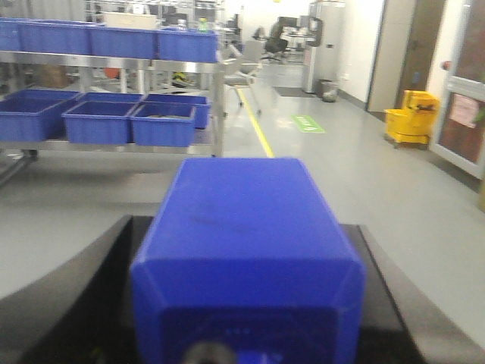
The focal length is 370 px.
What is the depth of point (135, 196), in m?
2.315
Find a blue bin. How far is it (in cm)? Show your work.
Pixel: (172, 129)
Opposite edges: (132, 123), (193, 125)
Apparent size = sqrt((193 - 132)**2 + (125 - 123)**2) = 61 px
Real size ~ 26.4 cm
Distance = focal length * real size / apparent size = 370 * 26.4 / 61 = 160.1 cm
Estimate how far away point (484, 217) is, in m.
2.278
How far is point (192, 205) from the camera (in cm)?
8.9
